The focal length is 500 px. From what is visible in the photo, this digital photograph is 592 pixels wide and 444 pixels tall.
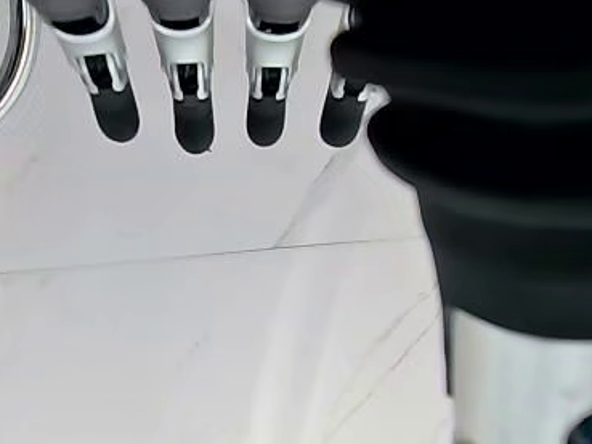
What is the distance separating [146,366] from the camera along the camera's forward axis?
1.960ft

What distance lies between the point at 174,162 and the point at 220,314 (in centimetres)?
22.6

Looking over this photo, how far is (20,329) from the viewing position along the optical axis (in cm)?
47.7

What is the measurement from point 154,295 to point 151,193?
0.127 metres

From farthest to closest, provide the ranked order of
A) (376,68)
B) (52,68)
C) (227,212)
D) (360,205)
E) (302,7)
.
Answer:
(360,205) → (227,212) → (52,68) → (302,7) → (376,68)

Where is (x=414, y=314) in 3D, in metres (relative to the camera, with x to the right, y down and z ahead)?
(0.232, 0.183, 0.986)

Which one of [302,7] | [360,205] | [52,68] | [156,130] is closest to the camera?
[302,7]

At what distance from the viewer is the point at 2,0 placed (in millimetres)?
379

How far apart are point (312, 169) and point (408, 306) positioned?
1.398 ft

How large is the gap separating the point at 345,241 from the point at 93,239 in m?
0.389

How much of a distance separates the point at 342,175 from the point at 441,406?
2.691ft

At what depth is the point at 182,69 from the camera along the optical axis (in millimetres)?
145

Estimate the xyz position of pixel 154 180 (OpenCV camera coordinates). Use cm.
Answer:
(-14.8, -4.3, 51.5)

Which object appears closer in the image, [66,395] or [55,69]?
[55,69]

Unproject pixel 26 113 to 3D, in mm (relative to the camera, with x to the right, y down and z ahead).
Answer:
(-230, -93, 416)

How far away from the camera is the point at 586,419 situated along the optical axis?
0.066 metres

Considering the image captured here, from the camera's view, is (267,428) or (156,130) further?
(267,428)

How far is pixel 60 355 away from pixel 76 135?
23.8 centimetres

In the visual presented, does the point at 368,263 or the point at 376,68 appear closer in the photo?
the point at 376,68

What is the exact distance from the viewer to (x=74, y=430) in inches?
22.12

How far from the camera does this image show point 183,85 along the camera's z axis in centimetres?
15.2

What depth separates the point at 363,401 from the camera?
990 mm

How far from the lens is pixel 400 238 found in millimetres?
857
